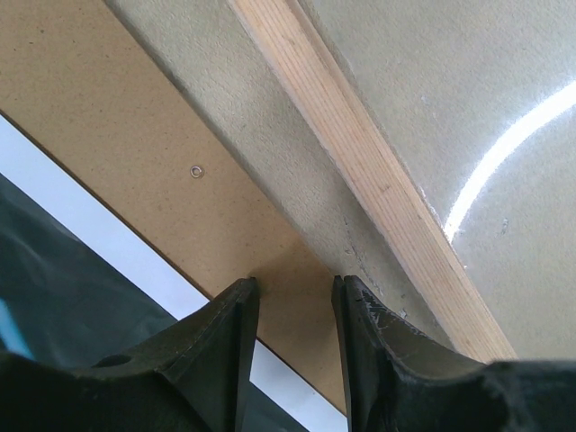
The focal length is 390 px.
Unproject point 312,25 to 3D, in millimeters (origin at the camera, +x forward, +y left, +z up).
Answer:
(133, -9, 66)

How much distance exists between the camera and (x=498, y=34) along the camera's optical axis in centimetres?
13.1

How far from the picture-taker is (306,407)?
0.534ft

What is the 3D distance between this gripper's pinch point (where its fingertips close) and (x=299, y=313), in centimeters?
1.4

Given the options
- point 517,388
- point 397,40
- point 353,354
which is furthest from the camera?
point 397,40

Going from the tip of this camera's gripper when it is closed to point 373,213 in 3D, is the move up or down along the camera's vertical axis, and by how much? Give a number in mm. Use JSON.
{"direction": "up", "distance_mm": 27}

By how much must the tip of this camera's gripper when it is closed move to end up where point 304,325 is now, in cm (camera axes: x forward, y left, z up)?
(0.7, -0.3, -1.8)

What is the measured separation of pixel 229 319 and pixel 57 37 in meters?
0.11

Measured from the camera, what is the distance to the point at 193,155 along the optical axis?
14.3 cm

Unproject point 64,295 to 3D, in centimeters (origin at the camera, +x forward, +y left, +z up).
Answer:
(15.7, 8.7, -3.1)

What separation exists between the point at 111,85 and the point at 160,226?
0.05 m

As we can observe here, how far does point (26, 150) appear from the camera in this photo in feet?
0.47

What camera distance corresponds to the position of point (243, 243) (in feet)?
0.49

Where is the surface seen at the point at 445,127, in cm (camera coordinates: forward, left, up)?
(13.9, -5.8, 3.3)

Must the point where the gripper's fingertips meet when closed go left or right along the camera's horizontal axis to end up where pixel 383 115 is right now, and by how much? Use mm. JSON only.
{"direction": "right", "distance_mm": 31}

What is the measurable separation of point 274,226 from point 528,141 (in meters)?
0.10

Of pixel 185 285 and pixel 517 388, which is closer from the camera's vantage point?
pixel 517 388

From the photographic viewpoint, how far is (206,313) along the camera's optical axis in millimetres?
105

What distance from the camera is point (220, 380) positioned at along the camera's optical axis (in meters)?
0.10

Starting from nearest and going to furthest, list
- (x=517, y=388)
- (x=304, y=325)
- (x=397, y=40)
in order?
(x=517, y=388)
(x=397, y=40)
(x=304, y=325)

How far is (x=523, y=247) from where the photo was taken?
146 millimetres

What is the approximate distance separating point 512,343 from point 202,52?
168 millimetres

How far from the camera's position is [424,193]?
144 mm

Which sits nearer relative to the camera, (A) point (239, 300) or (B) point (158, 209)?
(A) point (239, 300)

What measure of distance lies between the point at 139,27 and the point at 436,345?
0.14 metres

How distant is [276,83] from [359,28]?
3.5 centimetres
